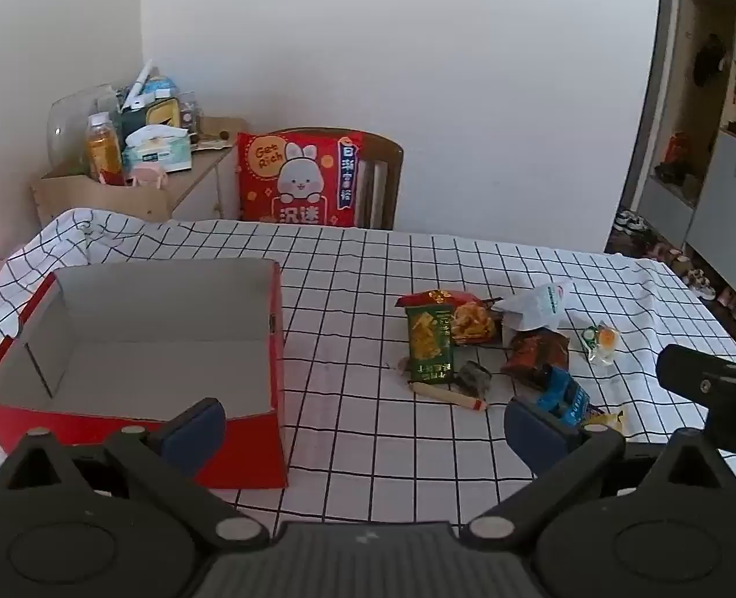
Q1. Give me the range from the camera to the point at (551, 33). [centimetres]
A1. 102.2 centimetres.

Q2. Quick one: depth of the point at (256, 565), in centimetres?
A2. 5.1 centimetres.

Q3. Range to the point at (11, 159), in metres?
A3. 0.605 metres.

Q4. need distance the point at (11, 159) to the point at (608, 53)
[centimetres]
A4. 159.1 centimetres.

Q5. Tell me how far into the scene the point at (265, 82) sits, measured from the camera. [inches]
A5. 44.6 inches.

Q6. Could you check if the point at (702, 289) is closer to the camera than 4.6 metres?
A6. Yes.

